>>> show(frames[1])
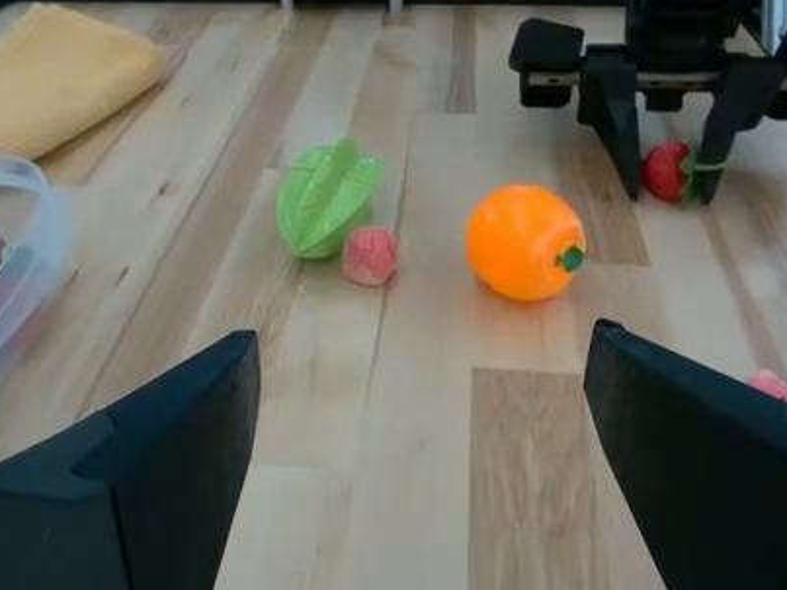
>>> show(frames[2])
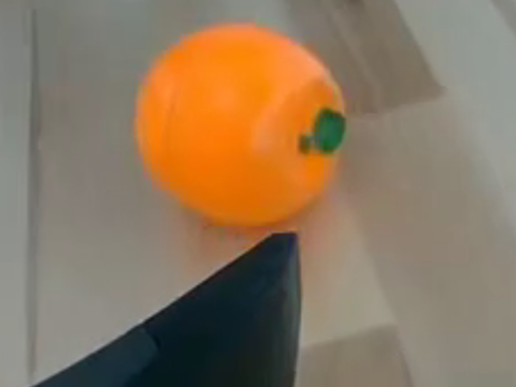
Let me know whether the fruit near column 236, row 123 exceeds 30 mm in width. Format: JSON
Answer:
{"estimate": true}
